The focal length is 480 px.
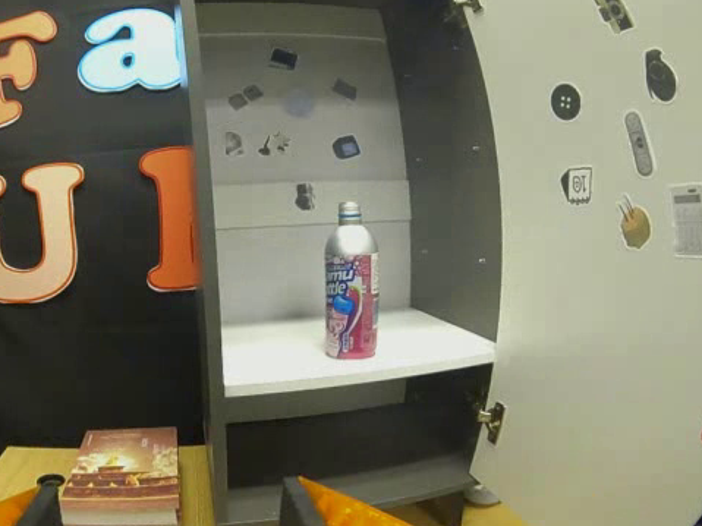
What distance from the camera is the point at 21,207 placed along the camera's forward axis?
748 millimetres

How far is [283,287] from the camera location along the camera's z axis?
757 mm

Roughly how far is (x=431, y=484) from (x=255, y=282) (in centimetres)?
44.2

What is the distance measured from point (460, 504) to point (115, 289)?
759mm

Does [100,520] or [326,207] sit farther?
[326,207]

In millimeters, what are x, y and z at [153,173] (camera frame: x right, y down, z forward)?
(-367, -200, 822)

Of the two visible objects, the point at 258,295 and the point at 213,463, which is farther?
the point at 258,295

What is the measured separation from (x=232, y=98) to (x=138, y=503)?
71.4 cm

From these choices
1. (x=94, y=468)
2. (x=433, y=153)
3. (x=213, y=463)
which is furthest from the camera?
(x=433, y=153)

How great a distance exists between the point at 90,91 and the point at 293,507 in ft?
3.153

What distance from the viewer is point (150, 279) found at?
83.8 centimetres

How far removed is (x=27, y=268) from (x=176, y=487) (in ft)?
1.902

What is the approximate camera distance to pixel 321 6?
0.758 metres

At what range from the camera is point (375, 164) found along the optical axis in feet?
2.641

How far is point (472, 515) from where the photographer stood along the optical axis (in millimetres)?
657

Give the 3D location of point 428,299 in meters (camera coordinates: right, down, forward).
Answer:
(0.132, 0.066, 0.777)

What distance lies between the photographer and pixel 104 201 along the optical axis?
0.801 m

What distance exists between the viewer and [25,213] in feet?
2.465

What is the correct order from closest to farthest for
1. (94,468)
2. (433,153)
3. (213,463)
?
(213,463) → (94,468) → (433,153)

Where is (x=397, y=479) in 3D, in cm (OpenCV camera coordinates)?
(8.7, 32.0, 57.4)

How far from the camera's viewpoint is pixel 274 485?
0.550 m

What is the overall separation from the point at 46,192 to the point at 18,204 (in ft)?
0.224
